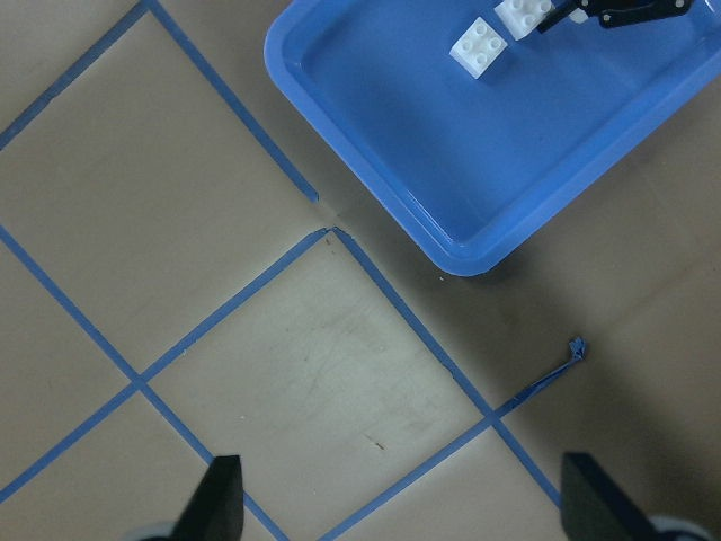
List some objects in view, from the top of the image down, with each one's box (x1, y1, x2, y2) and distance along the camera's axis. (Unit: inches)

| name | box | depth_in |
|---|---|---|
| blue plastic tray | [265, 0, 721, 275] | 17.9 |
| white toy brick | [449, 17, 507, 79] | 16.5 |

